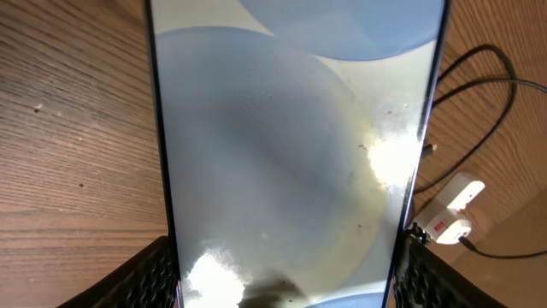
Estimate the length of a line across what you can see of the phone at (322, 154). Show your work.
Actual size ≈ 7.7 cm
Endpoints: (160, 154), (420, 154)
Size in pixels = 420 - 160 = 260 px
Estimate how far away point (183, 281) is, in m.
0.10
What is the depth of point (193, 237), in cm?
9.0
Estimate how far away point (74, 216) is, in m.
0.21
